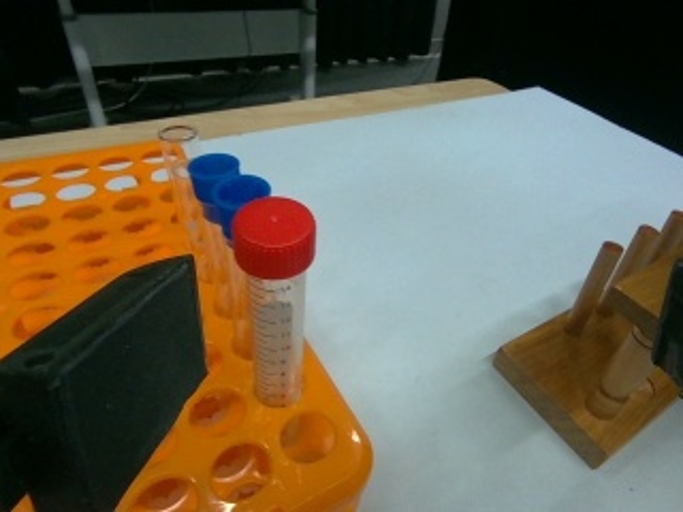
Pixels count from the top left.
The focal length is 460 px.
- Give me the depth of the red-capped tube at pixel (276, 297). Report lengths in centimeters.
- 12.5 centimeters
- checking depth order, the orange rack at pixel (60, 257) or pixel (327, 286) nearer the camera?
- the orange rack at pixel (60, 257)
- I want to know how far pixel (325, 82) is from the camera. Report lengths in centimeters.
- 216.9 centimeters
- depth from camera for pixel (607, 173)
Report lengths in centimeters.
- 41.6 centimeters
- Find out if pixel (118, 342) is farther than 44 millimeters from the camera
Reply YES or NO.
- YES
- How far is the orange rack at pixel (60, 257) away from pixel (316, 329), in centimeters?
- 12.2 centimeters
